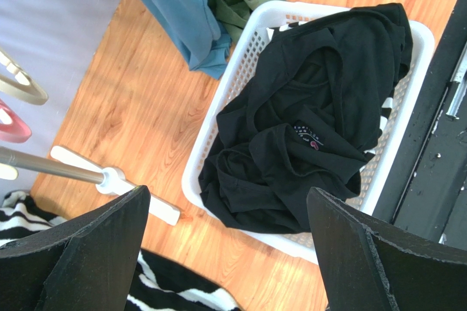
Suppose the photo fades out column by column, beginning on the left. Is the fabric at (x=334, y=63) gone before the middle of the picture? no
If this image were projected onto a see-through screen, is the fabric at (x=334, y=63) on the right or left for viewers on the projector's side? right
